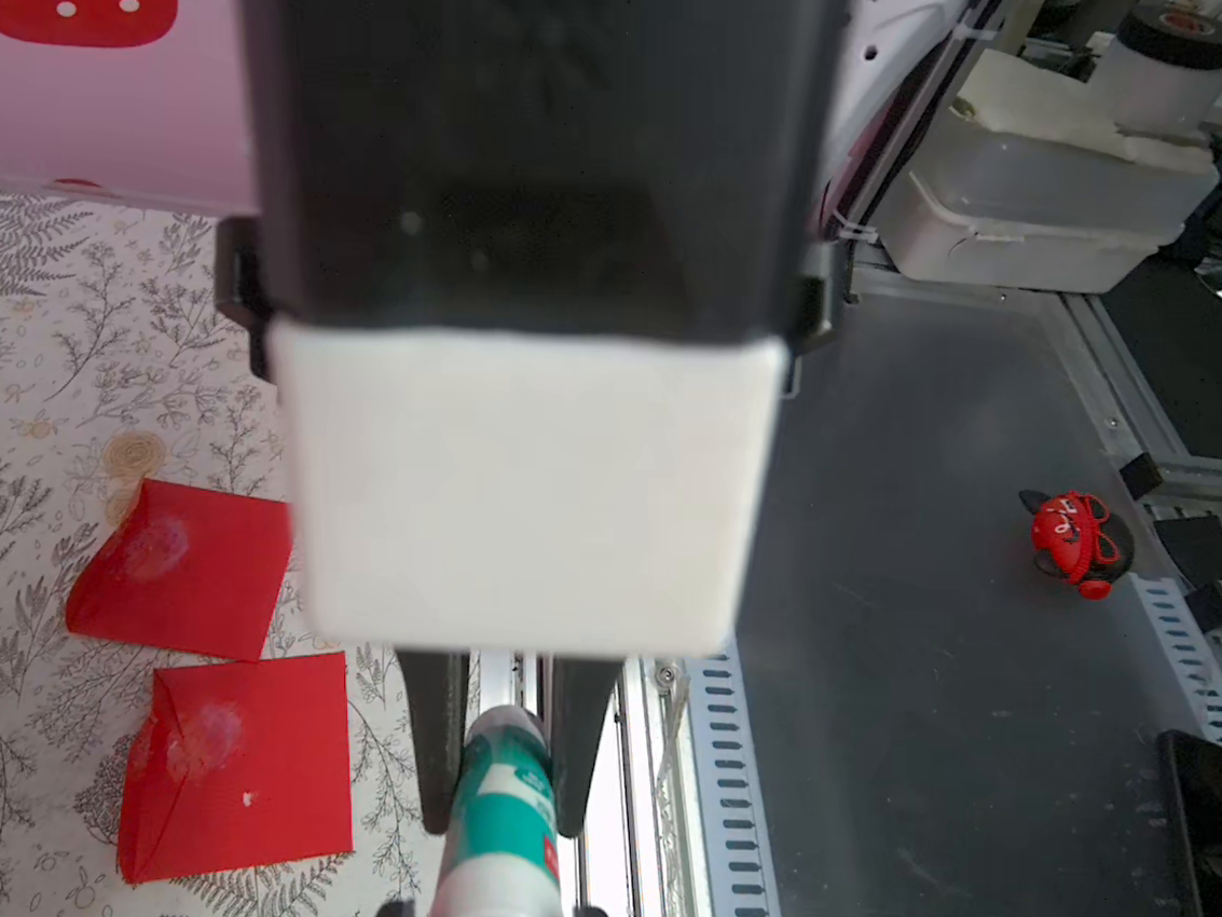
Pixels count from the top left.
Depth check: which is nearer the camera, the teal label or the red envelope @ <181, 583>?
The teal label.

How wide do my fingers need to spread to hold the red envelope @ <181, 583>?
~4 inches.

